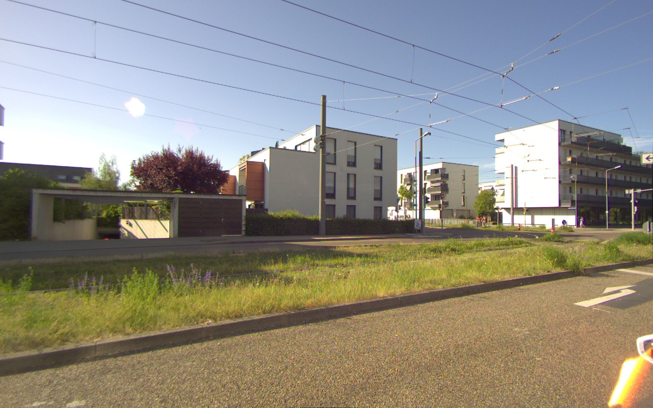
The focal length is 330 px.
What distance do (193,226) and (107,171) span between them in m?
40.4

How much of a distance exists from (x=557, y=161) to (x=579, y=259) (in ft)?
174

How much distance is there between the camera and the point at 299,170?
2825 centimetres

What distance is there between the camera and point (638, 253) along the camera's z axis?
1087 centimetres

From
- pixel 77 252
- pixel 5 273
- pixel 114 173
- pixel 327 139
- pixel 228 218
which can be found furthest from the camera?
pixel 114 173

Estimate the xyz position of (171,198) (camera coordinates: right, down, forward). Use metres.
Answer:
(-9.52, -0.49, 20.30)

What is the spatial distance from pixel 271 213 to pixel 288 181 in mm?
5435

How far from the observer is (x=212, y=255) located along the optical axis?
11241 millimetres

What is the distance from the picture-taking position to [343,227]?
26.0 m

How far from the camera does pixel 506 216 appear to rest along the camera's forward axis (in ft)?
203

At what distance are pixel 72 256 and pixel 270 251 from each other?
6147mm

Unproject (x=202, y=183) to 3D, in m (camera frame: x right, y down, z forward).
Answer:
(-10.12, -1.80, 26.84)

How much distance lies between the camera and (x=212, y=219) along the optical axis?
21.1 metres

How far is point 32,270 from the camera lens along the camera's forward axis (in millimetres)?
8170

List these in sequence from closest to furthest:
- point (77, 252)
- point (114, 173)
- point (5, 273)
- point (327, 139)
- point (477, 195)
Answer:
point (5, 273), point (77, 252), point (327, 139), point (114, 173), point (477, 195)

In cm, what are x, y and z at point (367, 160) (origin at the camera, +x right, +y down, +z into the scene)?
(366, -423, 3211)

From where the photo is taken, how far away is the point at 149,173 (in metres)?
28.9

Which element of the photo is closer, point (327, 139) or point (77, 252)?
point (77, 252)

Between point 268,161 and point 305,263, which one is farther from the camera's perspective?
point 268,161

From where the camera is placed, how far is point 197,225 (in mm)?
20711

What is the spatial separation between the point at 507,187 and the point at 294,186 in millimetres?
47146

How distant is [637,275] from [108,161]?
202 ft

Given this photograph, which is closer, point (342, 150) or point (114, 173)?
point (342, 150)
